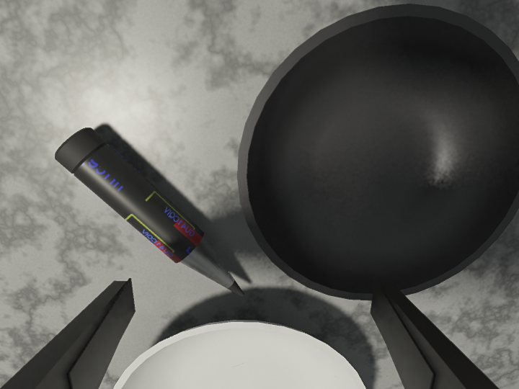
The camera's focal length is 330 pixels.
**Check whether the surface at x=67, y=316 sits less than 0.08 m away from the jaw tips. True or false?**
false

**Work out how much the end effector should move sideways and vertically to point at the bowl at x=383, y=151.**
0.051 m to the right; 0.040 m up

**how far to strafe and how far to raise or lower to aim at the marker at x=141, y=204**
0.040 m to the left; 0.024 m up

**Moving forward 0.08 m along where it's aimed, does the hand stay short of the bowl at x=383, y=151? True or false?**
false

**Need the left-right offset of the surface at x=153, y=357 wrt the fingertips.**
0.043 m to the left

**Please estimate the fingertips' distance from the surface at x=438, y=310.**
0.105 m

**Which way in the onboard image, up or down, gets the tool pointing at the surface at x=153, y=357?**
down

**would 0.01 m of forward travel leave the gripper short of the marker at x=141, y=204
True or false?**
true

